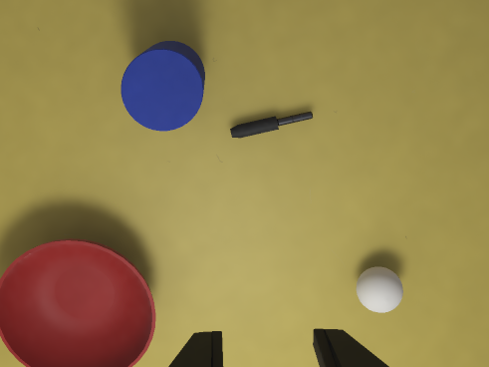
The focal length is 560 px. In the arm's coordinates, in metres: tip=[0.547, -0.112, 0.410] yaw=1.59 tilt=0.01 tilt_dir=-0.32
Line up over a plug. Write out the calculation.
Plug: at (266, 125)
Going straight down, the gripper lands at: (226, 86)
Error right in the picture ≈ 0.032 m
Error up in the picture ≈ -0.032 m
Picture right, in the arm's axes = (cos(yaw), sin(yaw)) = (cos(1.59), sin(1.59)) = (-0.019, 1.000)
Picture up, in the arm's axes = (-sin(yaw), cos(yaw)) = (-1.000, -0.019)
Move = error right * picture right + error up * picture up = 0.032 * (-0.019, 1.000) + (-0.032) * (-1.000, -0.019) = (0.031, 0.033) m
New position = tip + move = (0.547, -0.112) + (0.031, 0.033) = (0.578, -0.079) m
Length of the move = sqrt(0.031^2 + 0.033^2) = 0.045 m
Lined up to begin with (within 0.02 m)? 0.045 >= 0.02, so no
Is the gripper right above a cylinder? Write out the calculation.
Cylinder: at (163, 86)
Going straight down, the gripper lands at: (226, 86)
Error right in the picture ≈ -0.045 m
Error up in the picture ≈ 0.013 m
Picture right, in the arm's axes = (cos(yaw), sin(yaw)) = (cos(1.59), sin(1.59)) = (-0.019, 1.000)
Picture up, in the arm's axes = (-sin(yaw), cos(yaw)) = (-1.000, -0.019)
Move = error right * picture right + error up * picture up = -0.045 * (-0.019, 1.000) + 0.013 * (-1.000, -0.019) = (-0.012, -0.045) m
New position = tip + move = (0.547, -0.112) + (-0.012, -0.045) = (0.535, -0.157) m
Length of the move = sqrt((-0.012)^2 + (-0.045)^2) = 0.047 m
Lined up (within 0.02 m)? 0.047 >= 0.02, so no
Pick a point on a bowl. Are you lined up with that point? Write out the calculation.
Bowl: at (75, 311)
Going straight down, the gripper lands at: (226, 86)
Error right in the picture ≈ -0.146 m
Error up in the picture ≈ -0.208 m
Picture right, in the arm's axes = (cos(yaw), sin(yaw)) = (cos(1.59), sin(1.59)) = (-0.019, 1.000)
Picture up, in the arm's axes = (-sin(yaw), cos(yaw)) = (-1.000, -0.019)
Move = error right * picture right + error up * picture up = -0.146 * (-0.019, 1.000) + (-0.208) * (-1.000, -0.019) = (0.211, -0.142) m
New position = tip + move = (0.547, -0.112) + (0.211, -0.142) = (0.758, -0.254) m
Length of the move = sqrt(0.211^2 + (-0.142)^2) = 0.254 m
Lined up (within 0.02 m)? 0.254 >= 0.02, so no
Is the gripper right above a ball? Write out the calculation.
Ball: at (379, 289)
Going straight down, the gripper lands at: (226, 86)
Error right in the picture ≈ 0.127 m
Error up in the picture ≈ -0.172 m
Picture right, in the arm's axes = (cos(yaw), sin(yaw)) = (cos(1.59), sin(1.59)) = (-0.019, 1.000)
Picture up, in the arm's axes = (-sin(yaw), cos(yaw)) = (-1.000, -0.019)
Move = error right * picture right + error up * picture up = 0.127 * (-0.019, 1.000) + (-0.172) * (-1.000, -0.019) = (0.170, 0.130) m
New position = tip + move = (0.547, -0.112) + (0.170, 0.130) = (0.717, 0.018) m
Length of the move = sqrt(0.170^2 + 0.130^2) = 0.214 m
Lined up (within 0.02 m)? 0.214 >= 0.02, so no
